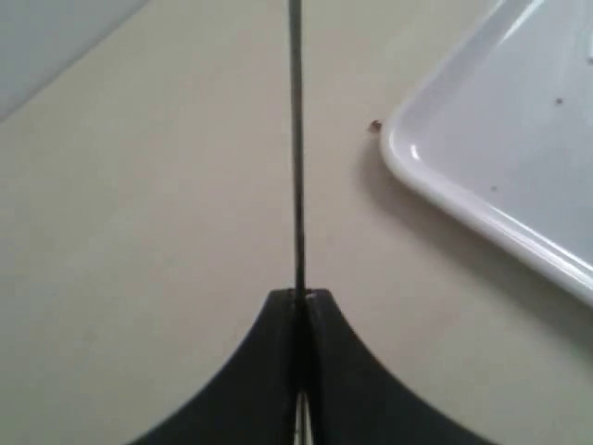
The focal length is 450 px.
Distance from the spot at x=203, y=29 to the spot at x=492, y=36?
[A] 4.6 centimeters
[B] 9.1 centimeters
[C] 34.4 centimeters
[D] 17.7 centimeters
=> D
Distance from the spot at x=189, y=132 to the spot at x=35, y=311?
[A] 7.3 centimeters
[B] 12.1 centimeters
=> B
Distance from the spot at x=562, y=86 to the spot at x=94, y=405?
[A] 8.9 centimeters
[B] 27.1 centimeters
[C] 15.5 centimeters
[D] 5.1 centimeters
=> B
Quick one: depth of the spot at x=562, y=86?
[A] 43.6 centimeters
[B] 23.4 centimeters
[C] 81.3 centimeters
=> B
